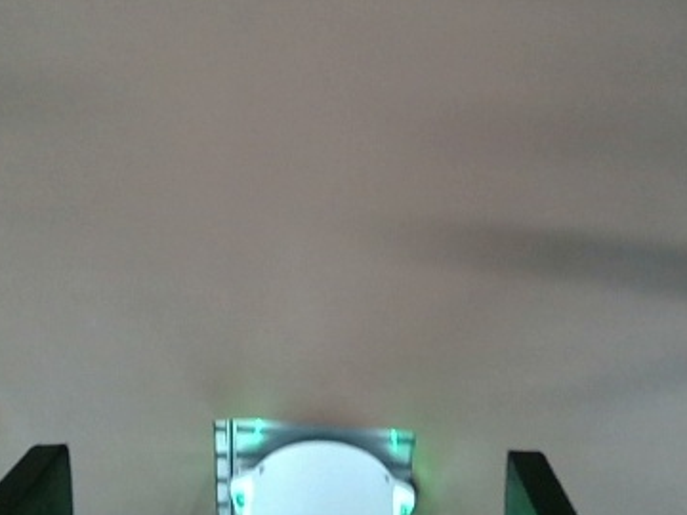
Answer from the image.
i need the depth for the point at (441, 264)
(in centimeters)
61.6 cm

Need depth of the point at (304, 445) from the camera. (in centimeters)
72.4 cm

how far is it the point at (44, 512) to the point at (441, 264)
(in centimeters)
49.6 cm

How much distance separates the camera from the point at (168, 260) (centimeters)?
62.1 cm

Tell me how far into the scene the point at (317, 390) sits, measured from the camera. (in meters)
0.704 m

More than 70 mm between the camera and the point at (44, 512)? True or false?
true

